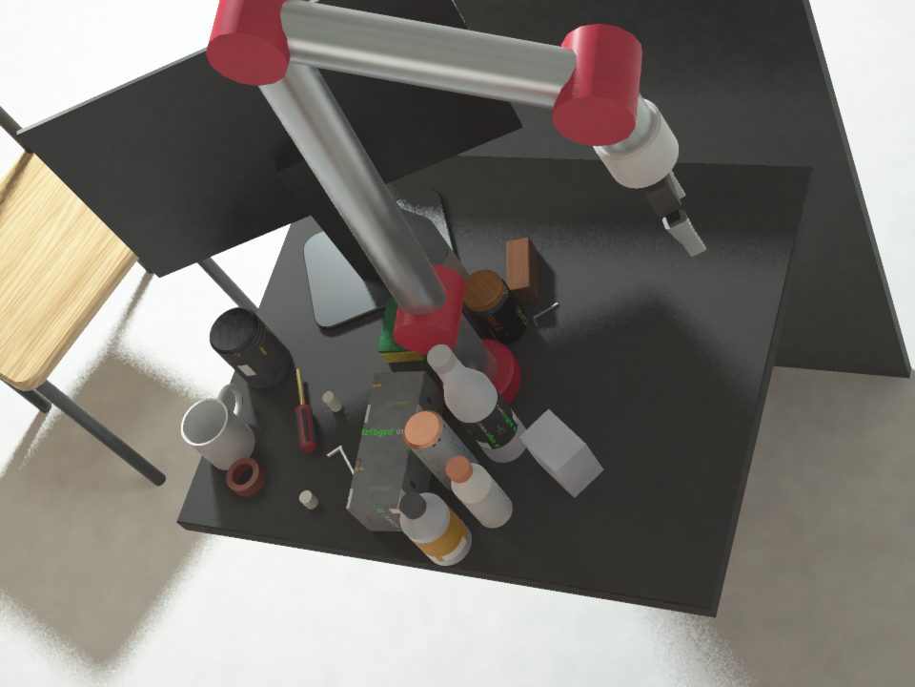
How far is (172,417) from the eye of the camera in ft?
10.649

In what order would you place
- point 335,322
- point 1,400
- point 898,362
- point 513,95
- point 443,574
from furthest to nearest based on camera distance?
point 1,400 → point 443,574 → point 898,362 → point 335,322 → point 513,95

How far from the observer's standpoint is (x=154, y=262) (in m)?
2.134

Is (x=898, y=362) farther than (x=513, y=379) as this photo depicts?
Yes

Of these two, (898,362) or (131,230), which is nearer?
(131,230)

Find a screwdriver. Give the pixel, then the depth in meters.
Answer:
(304,420), 2.111 meters

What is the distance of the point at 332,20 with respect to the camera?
1.440m

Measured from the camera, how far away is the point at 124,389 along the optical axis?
333.2cm

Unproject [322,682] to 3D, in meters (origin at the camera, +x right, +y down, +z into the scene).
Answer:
(-0.242, 0.607, 2.817)

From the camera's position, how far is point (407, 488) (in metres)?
1.957

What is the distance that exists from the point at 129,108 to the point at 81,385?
1.592 meters

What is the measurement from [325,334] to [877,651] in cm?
102.2

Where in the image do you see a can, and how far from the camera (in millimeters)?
(250, 347), 2110 millimeters

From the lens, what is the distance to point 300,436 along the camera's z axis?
2.102 metres

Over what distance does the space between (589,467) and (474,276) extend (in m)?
0.296

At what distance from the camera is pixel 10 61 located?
4.020 metres

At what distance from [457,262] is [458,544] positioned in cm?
36.5

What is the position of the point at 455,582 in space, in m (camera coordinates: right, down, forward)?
(-0.004, 0.428, 2.817)

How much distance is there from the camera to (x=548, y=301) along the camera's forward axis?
209.0cm
